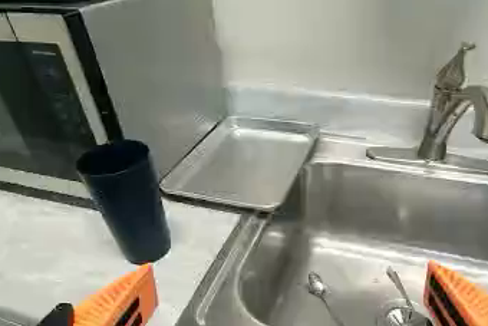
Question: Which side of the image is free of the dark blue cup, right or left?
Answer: right

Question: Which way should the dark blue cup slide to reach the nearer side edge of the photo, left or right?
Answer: left

